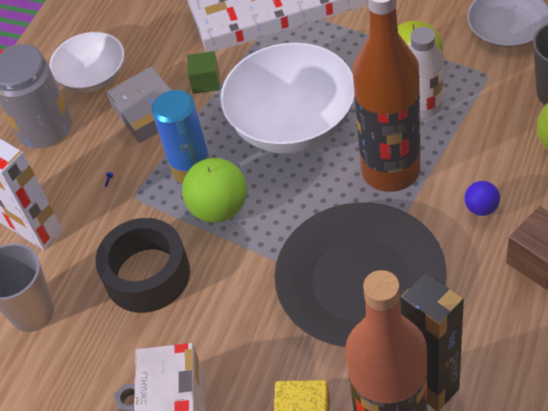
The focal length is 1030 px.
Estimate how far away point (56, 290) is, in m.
1.277
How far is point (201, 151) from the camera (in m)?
1.308
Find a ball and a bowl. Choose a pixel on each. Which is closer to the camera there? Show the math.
Ball: pixel (482, 198), depth: about 123.3 cm
Bowl: pixel (87, 62), depth: about 150.2 cm
Compare the depths: 123.3 < 150.2
Closer to the camera: ball
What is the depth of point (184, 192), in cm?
127.4
